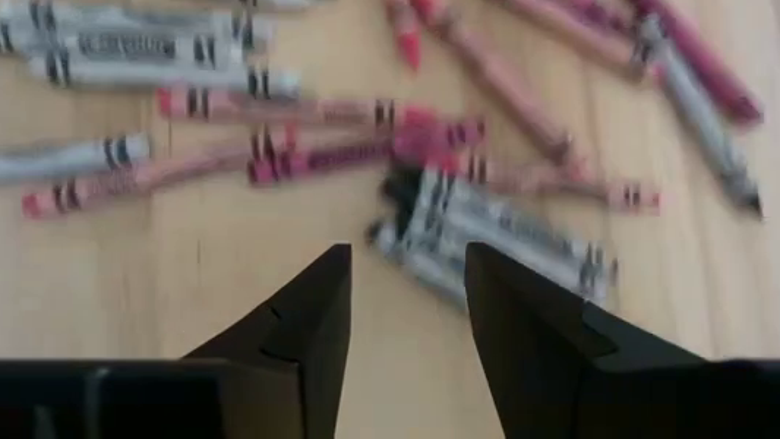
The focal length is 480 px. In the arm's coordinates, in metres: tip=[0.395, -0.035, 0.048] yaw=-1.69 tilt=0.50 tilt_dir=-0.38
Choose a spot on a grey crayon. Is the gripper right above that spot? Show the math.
Grey crayon: pixel (685, 89)
Where the gripper would land: (383, 252)
Gap right in the image: about 0.118 m
Gap up in the image: about 0.061 m
Image right, in the arm's axes = (cos(yaw), sin(yaw)) = (cos(-1.69), sin(-1.69)) = (-0.119, -0.993)
Image up, in the arm's axes = (-sin(yaw), cos(yaw)) = (0.993, -0.119)
Move = gap right * image right + gap up * image up = 0.118 * (-0.119, -0.993) + 0.061 * (0.993, -0.119) = (0.047, -0.124) m
Goal = tip + move = (0.395, -0.035) + (0.047, -0.124) = (0.442, -0.159) m
Distance to move = sqrt(0.047^2 + (-0.124)^2) = 0.133 m
Lined up (within 0.02 m)? 0.133 >= 0.02, so no
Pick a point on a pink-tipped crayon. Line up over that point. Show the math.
Pink-tipped crayon: pixel (84, 192)
Where the gripper would land: (383, 252)
Gap right in the image: about -0.094 m
Gap up in the image: about 0.019 m
Image right, in the arm's axes = (cos(yaw), sin(yaw)) = (cos(-1.69), sin(-1.69)) = (-0.119, -0.993)
Image up, in the arm's axes = (-sin(yaw), cos(yaw)) = (0.993, -0.119)
Move = gap right * image right + gap up * image up = -0.094 * (-0.119, -0.993) + 0.019 * (0.993, -0.119) = (0.030, 0.091) m
Goal = tip + move = (0.395, -0.035) + (0.030, 0.091) = (0.425, 0.056) m
Distance to move = sqrt(0.030^2 + 0.091^2) = 0.096 m
Lined up before the move (within 0.02 m)? 0.096 >= 0.02, so no
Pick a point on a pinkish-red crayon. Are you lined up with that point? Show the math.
Pinkish-red crayon: pixel (728, 89)
Where the gripper would land: (383, 252)
Gap right in the image: about 0.137 m
Gap up in the image: about 0.062 m
Image right, in the arm's axes = (cos(yaw), sin(yaw)) = (cos(-1.69), sin(-1.69)) = (-0.119, -0.993)
Image up, in the arm's axes = (-sin(yaw), cos(yaw)) = (0.993, -0.119)
Move = gap right * image right + gap up * image up = 0.137 * (-0.119, -0.993) + 0.062 * (0.993, -0.119) = (0.045, -0.143) m
Goal = tip + move = (0.395, -0.035) + (0.045, -0.143) = (0.440, -0.178) m
Distance to move = sqrt(0.045^2 + (-0.143)^2) = 0.150 m
Lined up (within 0.02 m)? 0.150 >= 0.02, so no
